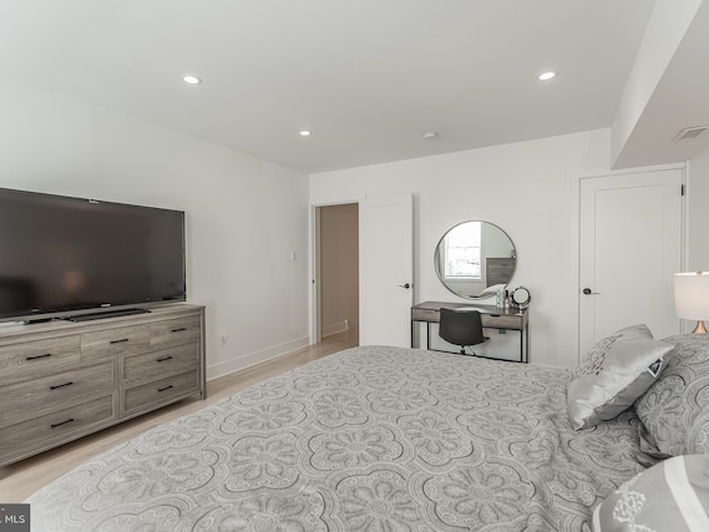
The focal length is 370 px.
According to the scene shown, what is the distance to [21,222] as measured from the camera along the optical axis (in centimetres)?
231

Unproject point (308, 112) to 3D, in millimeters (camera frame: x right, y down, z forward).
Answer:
(-393, -1298, 3159)

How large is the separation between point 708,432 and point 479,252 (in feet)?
11.3

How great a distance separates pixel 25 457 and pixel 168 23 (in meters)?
2.67

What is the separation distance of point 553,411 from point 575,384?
13 centimetres

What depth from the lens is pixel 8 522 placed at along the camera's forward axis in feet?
3.36

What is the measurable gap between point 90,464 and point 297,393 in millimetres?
760

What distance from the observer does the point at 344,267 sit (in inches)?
255

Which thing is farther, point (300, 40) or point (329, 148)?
point (329, 148)

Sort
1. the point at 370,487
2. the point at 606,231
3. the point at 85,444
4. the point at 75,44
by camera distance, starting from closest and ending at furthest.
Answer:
the point at 370,487, the point at 75,44, the point at 85,444, the point at 606,231

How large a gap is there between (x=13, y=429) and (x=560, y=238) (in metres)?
4.67

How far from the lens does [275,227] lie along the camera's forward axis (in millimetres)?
4790

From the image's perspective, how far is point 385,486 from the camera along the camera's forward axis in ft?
3.20

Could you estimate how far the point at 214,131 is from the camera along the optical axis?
3558 mm

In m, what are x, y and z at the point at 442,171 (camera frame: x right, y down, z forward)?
(1.05, -1.13, 4.49)

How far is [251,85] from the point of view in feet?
8.70

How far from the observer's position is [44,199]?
2.42m

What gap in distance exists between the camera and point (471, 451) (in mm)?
1154

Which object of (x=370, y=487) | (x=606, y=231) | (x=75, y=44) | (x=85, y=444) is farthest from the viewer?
(x=606, y=231)

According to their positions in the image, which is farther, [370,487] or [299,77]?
[299,77]

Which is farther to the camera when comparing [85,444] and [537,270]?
[537,270]

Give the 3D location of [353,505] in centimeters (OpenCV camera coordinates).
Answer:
(0, 57, 90)

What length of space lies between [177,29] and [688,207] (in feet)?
13.8
